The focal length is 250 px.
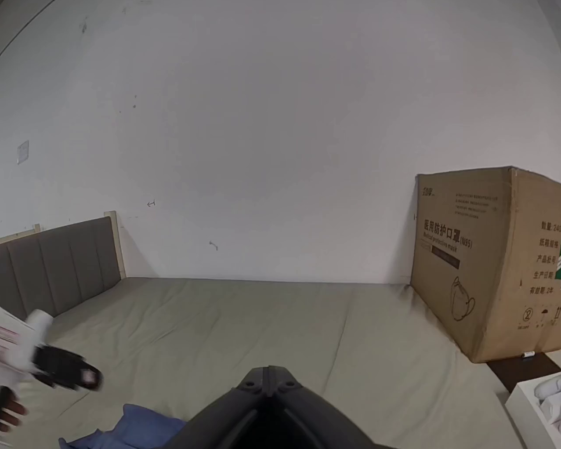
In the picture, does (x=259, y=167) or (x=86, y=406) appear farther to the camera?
(x=259, y=167)

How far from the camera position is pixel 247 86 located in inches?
40.85

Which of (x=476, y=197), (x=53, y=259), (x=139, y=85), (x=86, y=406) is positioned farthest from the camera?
(x=139, y=85)

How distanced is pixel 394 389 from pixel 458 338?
315mm

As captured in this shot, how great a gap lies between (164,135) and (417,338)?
1.334 metres

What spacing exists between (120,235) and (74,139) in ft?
2.430

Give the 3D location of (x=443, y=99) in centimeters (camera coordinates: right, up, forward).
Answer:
(74.8, 60.7, 92.5)

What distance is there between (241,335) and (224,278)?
545 mm

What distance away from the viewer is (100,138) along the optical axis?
1.153 metres

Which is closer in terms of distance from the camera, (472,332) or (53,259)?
(472,332)

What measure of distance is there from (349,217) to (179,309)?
0.789 metres

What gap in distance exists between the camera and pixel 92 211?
1217mm

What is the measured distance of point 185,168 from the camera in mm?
1120

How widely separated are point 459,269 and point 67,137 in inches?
83.35

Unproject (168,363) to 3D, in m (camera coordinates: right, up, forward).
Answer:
(-0.278, -0.337, 0.505)

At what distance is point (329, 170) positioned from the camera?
1.048 meters

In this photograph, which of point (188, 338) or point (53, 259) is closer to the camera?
point (188, 338)

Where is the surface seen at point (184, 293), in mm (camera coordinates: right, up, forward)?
(-401, -281, 961)

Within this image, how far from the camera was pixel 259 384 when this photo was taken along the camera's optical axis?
0.273 ft

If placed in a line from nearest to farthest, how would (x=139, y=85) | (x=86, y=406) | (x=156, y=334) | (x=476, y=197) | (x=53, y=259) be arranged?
(x=86, y=406), (x=476, y=197), (x=156, y=334), (x=53, y=259), (x=139, y=85)

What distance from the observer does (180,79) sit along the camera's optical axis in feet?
3.489

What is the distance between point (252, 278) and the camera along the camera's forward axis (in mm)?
1149

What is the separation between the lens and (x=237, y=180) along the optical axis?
1099mm
